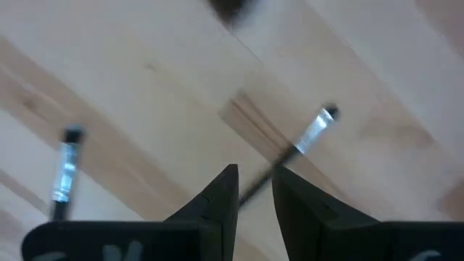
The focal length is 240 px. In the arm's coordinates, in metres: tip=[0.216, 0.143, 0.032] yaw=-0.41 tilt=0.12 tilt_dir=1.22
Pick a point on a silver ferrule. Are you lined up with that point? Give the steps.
Silver ferrule: pixel (324, 119)
Where the gripper would land: (249, 142)
Error right in the picture ≈ 0.049 m
Error up in the picture ≈ 0.016 m
Picture right, in the arm's axes = (cos(yaw), sin(yaw)) = (cos(-0.41), sin(-0.41)) = (0.917, -0.399)
Picture up, in the arm's axes = (-sin(yaw), cos(yaw)) = (0.399, 0.917)
Move = error right × picture right + error up × picture up = 0.049 × (0.917, -0.399) + 0.016 × (0.399, 0.917) = (0.051, -0.005) m
Goal = tip + move = (0.216, 0.143) + (0.051, -0.005) = (0.267, 0.138) m
Length of the move = √(0.051² + (-0.005)²) = 0.051 m
Lined up (within 0.02 m)? 0.051 ≥ 0.02, so no
